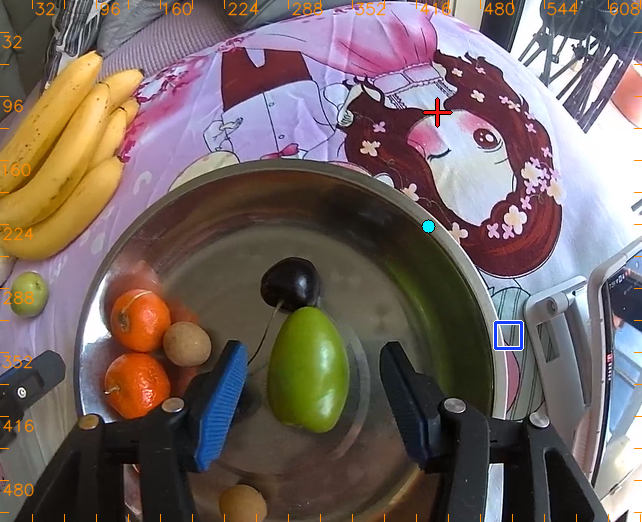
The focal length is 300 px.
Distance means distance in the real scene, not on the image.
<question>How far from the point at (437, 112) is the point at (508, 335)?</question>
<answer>156 millimeters</answer>
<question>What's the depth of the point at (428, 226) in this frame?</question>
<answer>132 millimeters</answer>
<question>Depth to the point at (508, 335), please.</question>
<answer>140 millimeters</answer>
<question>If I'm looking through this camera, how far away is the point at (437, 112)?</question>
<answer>187 millimeters</answer>
